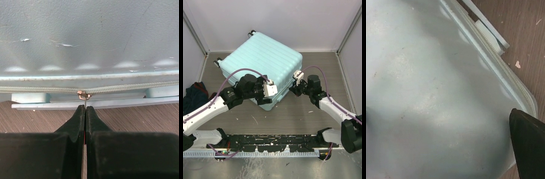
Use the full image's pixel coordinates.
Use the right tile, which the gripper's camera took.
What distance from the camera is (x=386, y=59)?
5.71 inches

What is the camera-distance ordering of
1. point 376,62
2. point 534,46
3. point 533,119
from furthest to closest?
point 534,46 → point 376,62 → point 533,119

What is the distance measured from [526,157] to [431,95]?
60 mm

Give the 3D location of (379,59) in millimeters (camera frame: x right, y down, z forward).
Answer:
(-47, -19, 146)

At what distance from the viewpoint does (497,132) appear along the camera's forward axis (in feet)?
0.47

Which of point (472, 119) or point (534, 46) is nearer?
point (472, 119)

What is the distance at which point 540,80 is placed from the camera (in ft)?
1.11

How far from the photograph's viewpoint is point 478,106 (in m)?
0.14

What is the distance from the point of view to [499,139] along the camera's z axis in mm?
143

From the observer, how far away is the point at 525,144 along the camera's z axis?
124 millimetres

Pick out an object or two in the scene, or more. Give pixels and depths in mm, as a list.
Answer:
- rounded shell (395,60): 144 mm

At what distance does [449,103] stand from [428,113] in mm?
13

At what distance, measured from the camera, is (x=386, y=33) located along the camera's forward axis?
0.15 metres

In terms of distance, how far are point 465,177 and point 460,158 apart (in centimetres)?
1.2

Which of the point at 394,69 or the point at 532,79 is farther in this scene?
the point at 532,79

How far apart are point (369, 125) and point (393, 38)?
0.06 metres

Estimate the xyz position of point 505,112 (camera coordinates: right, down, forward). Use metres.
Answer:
(0.031, 0.014, 0.153)

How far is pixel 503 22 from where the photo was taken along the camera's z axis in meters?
0.36
